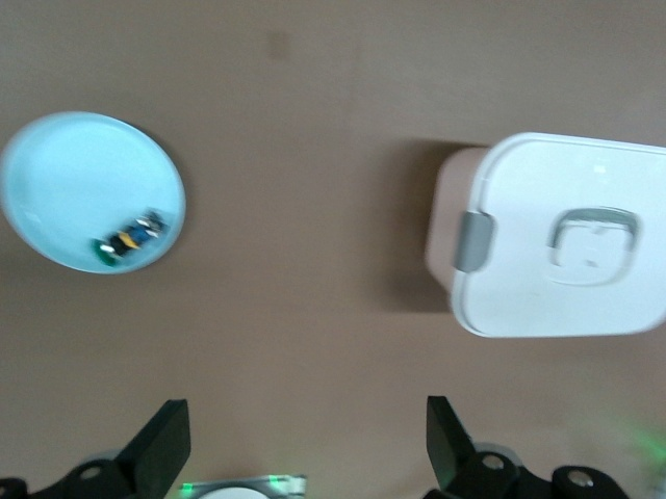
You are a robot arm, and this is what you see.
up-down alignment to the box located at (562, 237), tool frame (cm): up by 5.5
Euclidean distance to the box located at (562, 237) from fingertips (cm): 39.7
